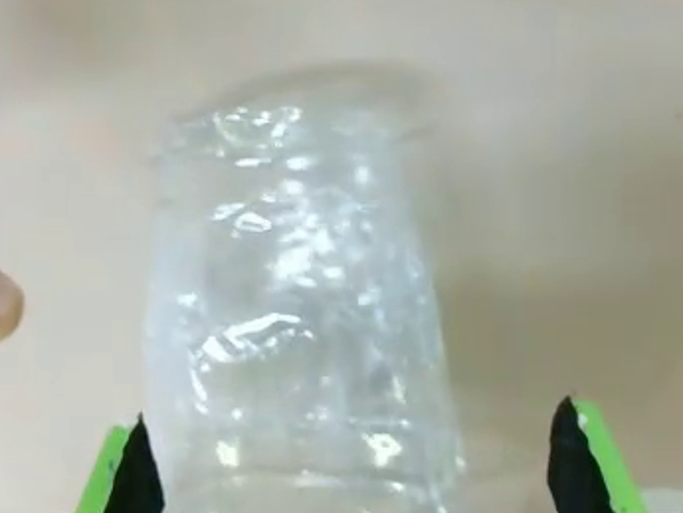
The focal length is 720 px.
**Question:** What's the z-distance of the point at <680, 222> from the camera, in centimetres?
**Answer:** 16.9

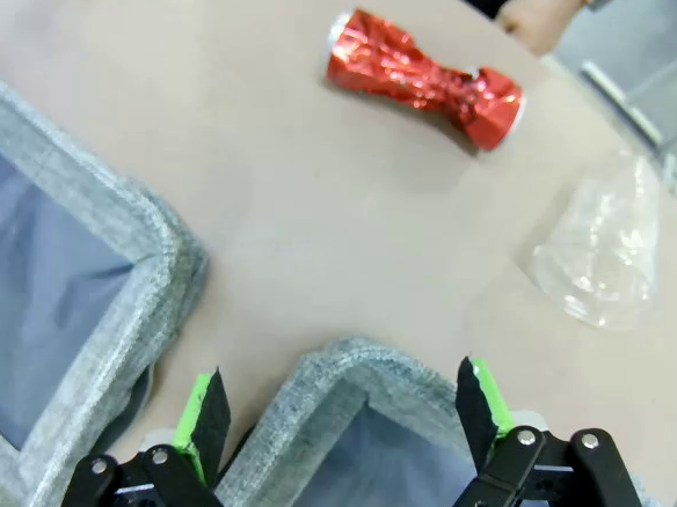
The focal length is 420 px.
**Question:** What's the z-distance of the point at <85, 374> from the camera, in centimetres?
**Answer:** 21.0

